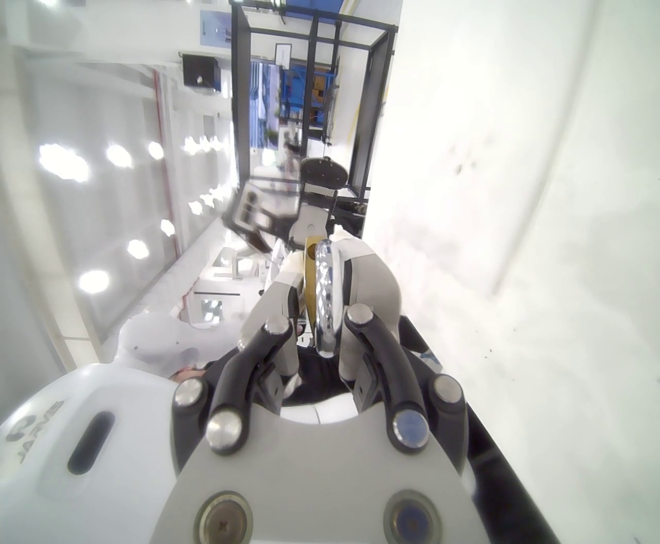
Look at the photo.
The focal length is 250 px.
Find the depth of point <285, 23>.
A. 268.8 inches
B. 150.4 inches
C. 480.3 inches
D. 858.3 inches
B
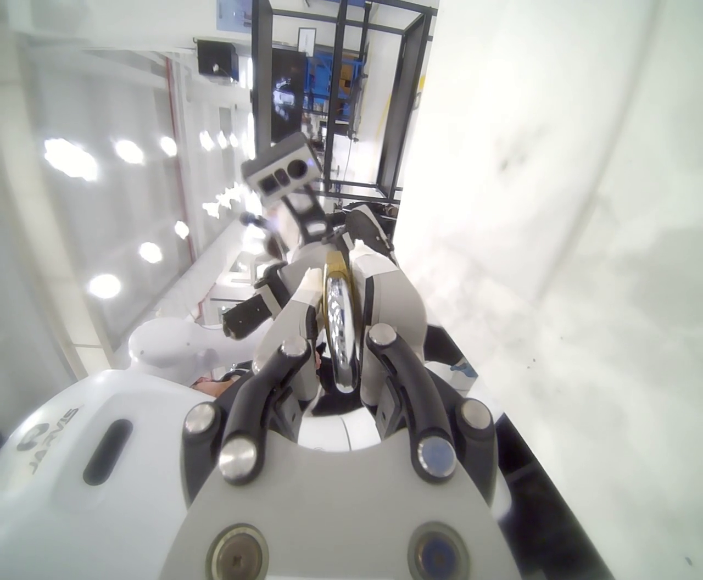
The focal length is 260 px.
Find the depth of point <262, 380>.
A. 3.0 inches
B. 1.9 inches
A
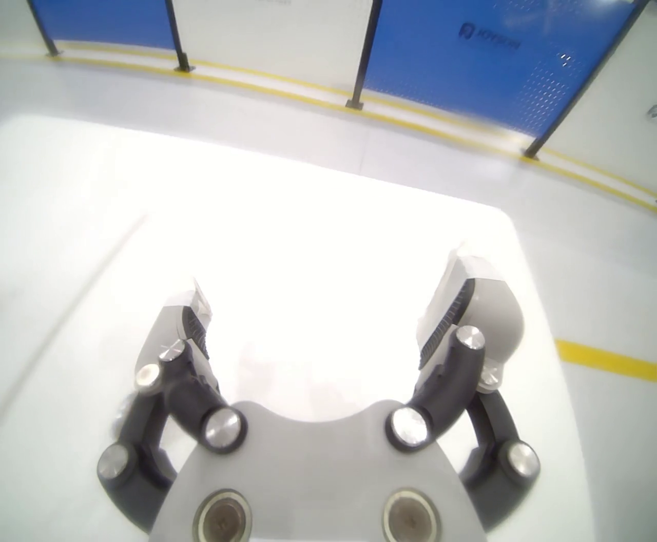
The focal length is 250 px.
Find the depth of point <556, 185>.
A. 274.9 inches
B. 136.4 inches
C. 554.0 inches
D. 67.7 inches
D
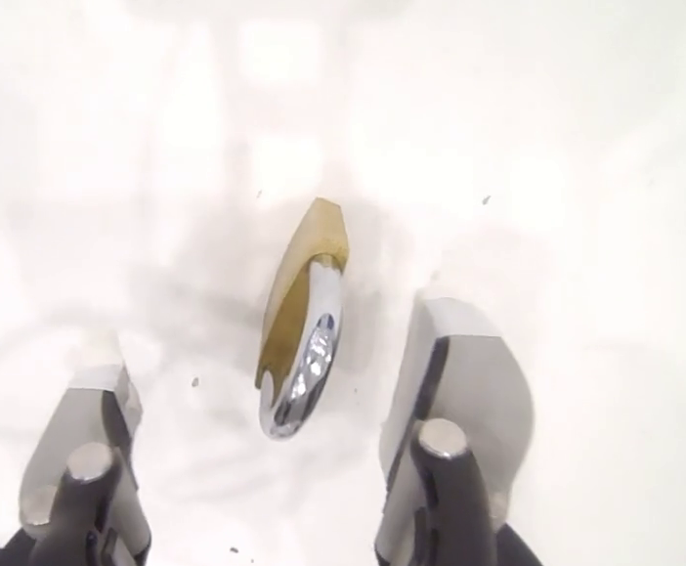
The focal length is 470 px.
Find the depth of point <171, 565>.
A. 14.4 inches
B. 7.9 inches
B
